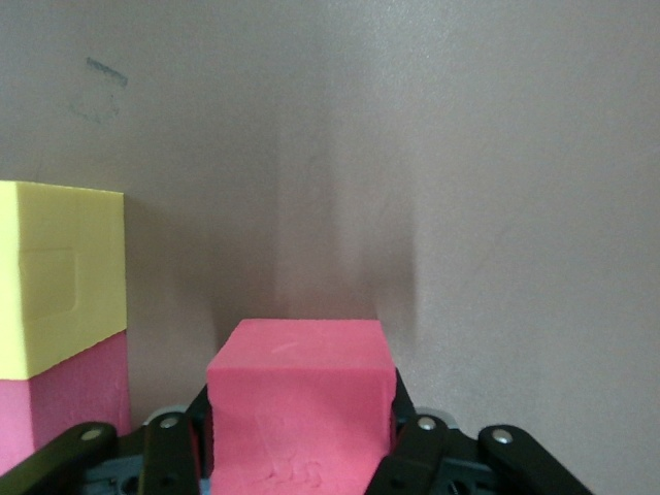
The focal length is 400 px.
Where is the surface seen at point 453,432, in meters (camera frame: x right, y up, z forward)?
(0.035, -0.053, 0.117)

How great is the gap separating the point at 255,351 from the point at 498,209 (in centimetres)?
11.8

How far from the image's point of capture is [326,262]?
17.8 centimetres

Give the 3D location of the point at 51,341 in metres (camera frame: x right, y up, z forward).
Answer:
(-0.096, -0.031, 0.134)

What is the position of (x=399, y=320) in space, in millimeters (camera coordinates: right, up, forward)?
(30, -31, 179)

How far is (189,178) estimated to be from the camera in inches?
6.94

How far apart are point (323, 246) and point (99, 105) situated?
0.117 m

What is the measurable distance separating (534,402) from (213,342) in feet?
0.490

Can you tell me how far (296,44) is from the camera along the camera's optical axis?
17.1 centimetres

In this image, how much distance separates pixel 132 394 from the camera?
18.5 centimetres

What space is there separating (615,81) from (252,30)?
0.157 m

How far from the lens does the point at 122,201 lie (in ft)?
0.580

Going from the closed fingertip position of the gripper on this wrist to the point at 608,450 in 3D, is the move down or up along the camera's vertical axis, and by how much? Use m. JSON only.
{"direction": "down", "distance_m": 0.029}

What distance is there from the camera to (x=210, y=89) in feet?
0.567

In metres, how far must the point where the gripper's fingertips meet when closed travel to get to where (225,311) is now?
0.055

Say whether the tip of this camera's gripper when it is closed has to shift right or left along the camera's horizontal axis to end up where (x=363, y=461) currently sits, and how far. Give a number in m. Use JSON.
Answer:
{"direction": "right", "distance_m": 0.020}

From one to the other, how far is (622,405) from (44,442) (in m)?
0.234

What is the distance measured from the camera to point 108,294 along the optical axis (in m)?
0.168

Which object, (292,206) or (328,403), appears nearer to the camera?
(328,403)

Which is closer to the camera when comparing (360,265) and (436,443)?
(436,443)

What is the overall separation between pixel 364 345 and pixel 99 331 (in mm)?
108

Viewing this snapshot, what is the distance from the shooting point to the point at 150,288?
18.1 centimetres

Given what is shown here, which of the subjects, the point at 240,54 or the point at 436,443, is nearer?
the point at 436,443

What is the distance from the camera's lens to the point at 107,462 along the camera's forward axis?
10.3 cm

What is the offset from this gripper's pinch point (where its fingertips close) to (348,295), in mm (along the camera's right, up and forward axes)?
(17, 43, 15)
